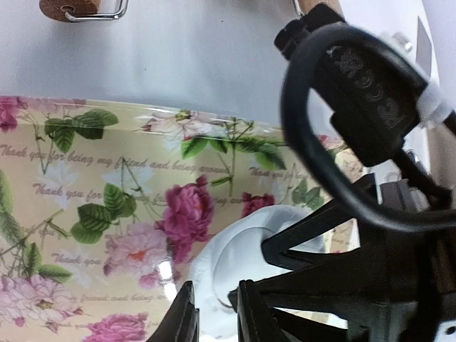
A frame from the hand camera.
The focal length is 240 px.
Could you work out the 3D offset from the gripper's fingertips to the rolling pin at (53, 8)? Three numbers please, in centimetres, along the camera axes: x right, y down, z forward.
(-7.7, -12.3, -1.9)

